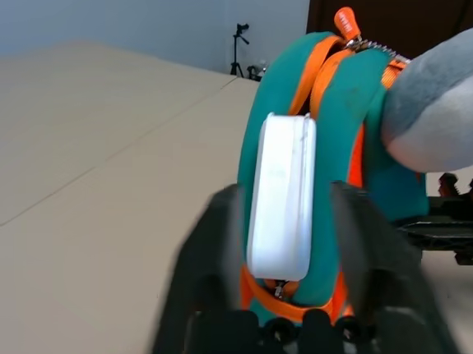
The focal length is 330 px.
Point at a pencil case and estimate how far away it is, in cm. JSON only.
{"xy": [282, 197], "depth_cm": 14.8}
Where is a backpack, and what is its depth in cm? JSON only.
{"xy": [362, 146], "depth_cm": 19.8}
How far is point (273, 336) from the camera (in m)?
0.063
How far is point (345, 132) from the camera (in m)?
0.180
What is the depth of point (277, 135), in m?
0.170
